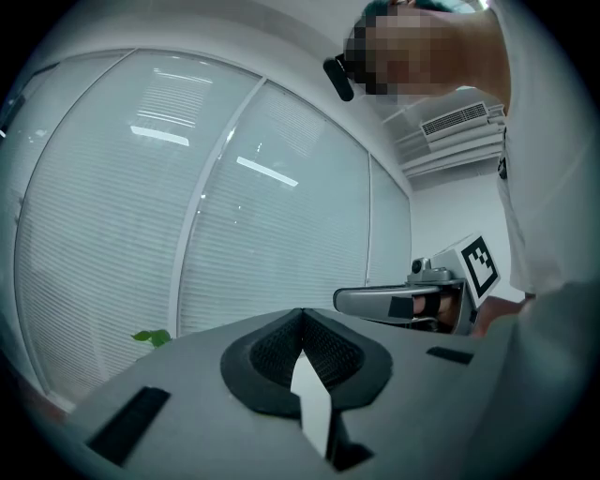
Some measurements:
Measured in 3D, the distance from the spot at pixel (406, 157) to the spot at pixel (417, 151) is 0.22 m.
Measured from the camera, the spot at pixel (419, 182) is 1.85 m away.
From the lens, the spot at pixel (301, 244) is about 0.71 m away.
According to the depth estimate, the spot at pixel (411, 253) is 1.62 m from the camera.
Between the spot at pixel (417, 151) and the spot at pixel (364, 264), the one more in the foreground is the spot at pixel (364, 264).
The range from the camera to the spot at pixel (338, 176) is 0.92 m.
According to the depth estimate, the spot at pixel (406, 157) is 1.89 m from the camera.
